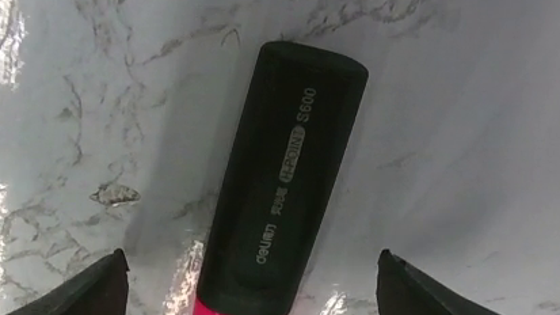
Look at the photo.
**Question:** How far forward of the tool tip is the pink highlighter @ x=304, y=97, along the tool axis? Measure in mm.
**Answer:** 8 mm.

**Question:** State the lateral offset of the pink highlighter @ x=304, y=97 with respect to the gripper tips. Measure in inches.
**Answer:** 0.5 in to the right.

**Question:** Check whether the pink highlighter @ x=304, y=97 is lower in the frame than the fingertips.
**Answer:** No.

